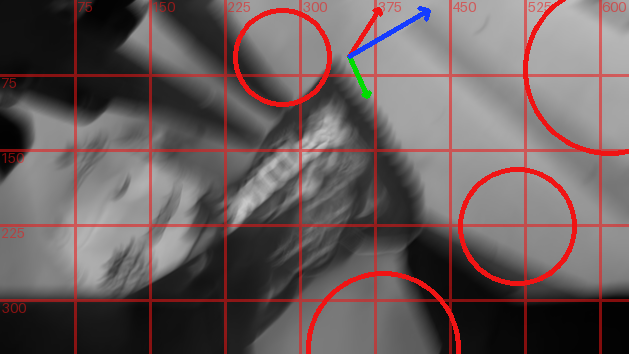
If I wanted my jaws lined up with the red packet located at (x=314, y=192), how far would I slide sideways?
I'd say 9 millimetres to the left.
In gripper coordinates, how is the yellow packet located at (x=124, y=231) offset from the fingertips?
Estimate: 88 millimetres to the left, 12 millimetres down and 19 millimetres forward.
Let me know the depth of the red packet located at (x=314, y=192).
Maybe 103 millimetres.
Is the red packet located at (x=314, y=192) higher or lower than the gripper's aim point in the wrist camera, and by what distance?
That's 14 millimetres up, gripper frame.
